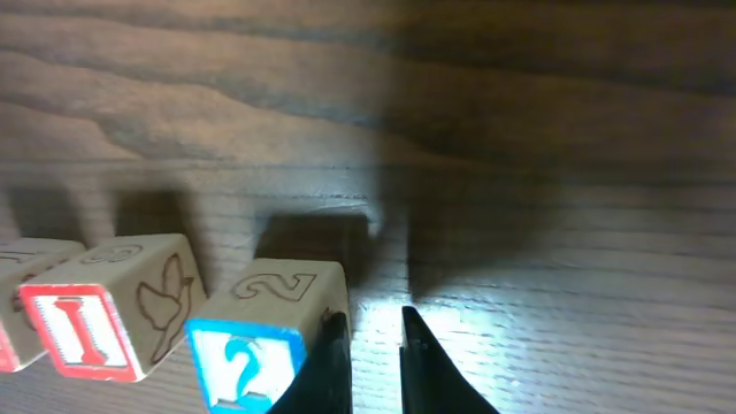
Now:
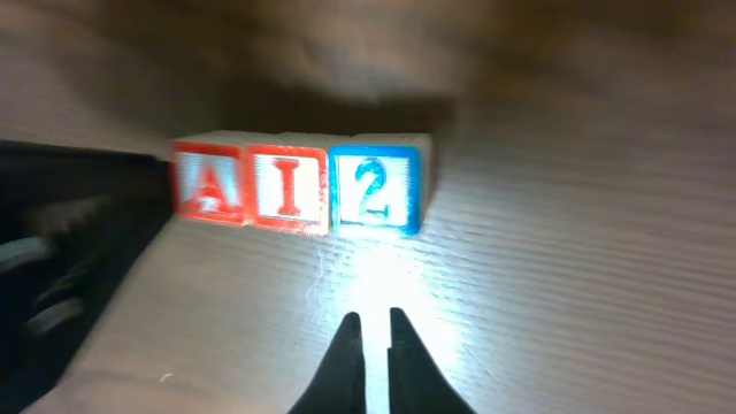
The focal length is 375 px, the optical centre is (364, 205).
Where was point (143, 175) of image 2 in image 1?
moved
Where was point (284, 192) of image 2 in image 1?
[79, 336]
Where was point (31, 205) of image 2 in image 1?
moved
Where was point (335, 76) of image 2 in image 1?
[147, 162]
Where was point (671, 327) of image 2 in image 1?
out of view
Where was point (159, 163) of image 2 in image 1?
moved
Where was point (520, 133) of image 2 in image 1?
[379, 209]
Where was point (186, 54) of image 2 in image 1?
out of view
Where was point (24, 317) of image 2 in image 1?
out of view
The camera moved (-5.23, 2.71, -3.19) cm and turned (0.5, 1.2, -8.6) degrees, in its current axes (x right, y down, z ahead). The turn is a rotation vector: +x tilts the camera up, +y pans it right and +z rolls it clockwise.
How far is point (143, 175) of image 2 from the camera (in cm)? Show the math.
Match in image 1: it moved, so can't triangulate
Estimated depth ≈ 12.8 cm
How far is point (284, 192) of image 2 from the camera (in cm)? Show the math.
Match in image 1: (79, 336)
Lens distortion: small
With the camera's turn undone = (79, 336) rotated by (-0.5, -1.2, 8.6) degrees = (49, 296)
Shift in x = 49 − 284 = -235 px
Pixels from centre = 49 − 364 = -315 px
Depth = (focal length × move right − pixels from centre × move ahead) / shift = (375 × (-5.23) − (-315) × (-3.19)) / (-235) = (-1961.25 − 1004.85) / (-235) = -2966.1 / (-235) = 12.6 cm
